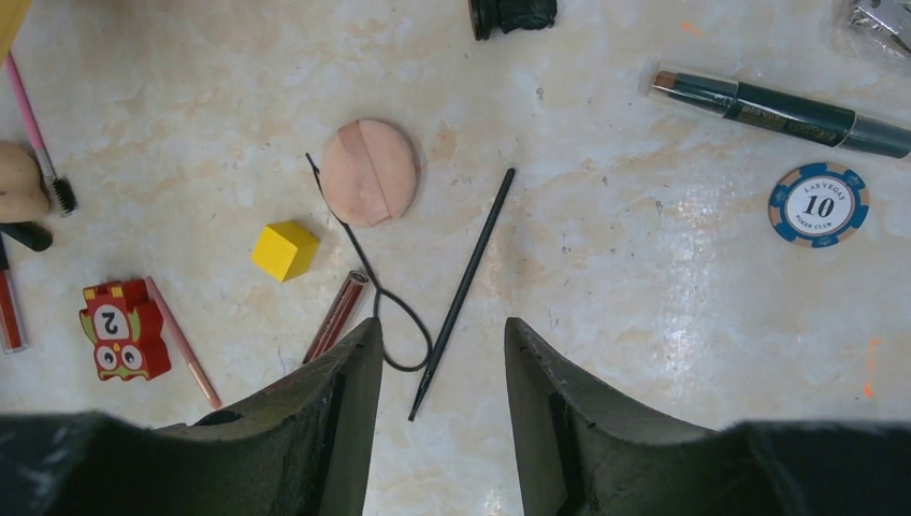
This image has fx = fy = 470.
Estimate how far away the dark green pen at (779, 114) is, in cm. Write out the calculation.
Actual size: about 1.7 cm
Edge pixels: (775, 131), (785, 93)
Size in pixels = sqrt((785 - 775)^2 + (131 - 93)^2) = 39 px
Distance = focal length * actual size / size in pixels = 470 * 1.7 / 39 = 20.5 cm
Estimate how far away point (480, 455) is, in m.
0.288
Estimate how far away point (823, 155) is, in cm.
21.4
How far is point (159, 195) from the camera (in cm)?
31.2
